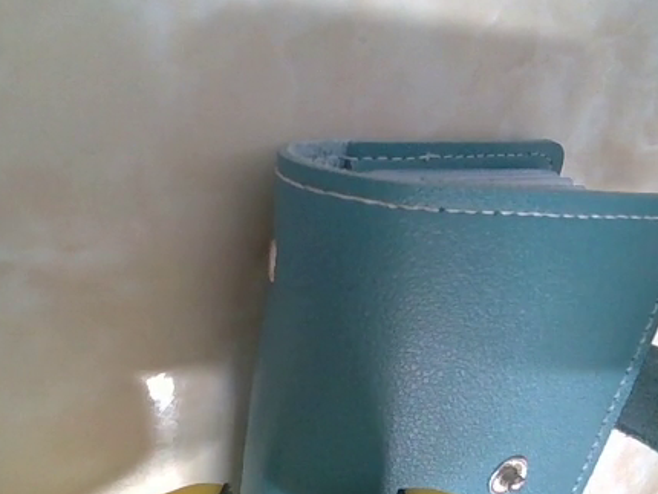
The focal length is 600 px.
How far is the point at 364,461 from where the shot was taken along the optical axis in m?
0.09

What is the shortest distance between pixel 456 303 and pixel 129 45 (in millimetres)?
54

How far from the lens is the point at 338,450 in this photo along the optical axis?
0.09 metres

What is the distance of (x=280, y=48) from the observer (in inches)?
3.47

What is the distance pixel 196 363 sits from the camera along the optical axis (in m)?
0.10

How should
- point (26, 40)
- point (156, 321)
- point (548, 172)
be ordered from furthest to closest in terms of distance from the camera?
point (548, 172) → point (156, 321) → point (26, 40)

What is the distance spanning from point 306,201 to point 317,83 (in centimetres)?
2.5

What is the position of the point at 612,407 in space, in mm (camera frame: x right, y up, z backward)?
(53, -30, -112)

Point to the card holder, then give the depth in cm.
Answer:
[472, 337], 8.8 cm

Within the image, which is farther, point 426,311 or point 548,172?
point 548,172

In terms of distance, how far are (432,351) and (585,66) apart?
0.08 m

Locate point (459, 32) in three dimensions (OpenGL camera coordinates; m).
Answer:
(0.023, 0.037, -0.109)

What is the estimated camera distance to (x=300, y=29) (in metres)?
0.09

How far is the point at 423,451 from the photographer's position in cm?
9.3

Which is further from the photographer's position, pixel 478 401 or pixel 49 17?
pixel 478 401

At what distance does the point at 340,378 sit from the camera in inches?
3.27

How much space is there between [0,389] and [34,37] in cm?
4.5

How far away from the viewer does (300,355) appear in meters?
0.08
